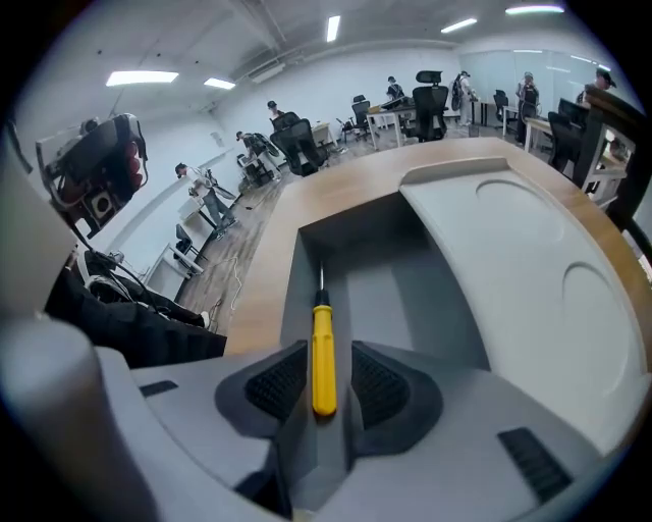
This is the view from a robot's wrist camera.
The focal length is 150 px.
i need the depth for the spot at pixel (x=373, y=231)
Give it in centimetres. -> About 17.9 centimetres
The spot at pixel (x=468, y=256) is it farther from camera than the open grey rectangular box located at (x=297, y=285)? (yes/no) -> No
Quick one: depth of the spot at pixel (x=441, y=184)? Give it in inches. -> About 4.5 inches
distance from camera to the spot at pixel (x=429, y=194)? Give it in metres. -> About 0.113 metres
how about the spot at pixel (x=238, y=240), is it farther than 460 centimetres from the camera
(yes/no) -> No
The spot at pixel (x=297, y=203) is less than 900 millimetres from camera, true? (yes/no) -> Yes
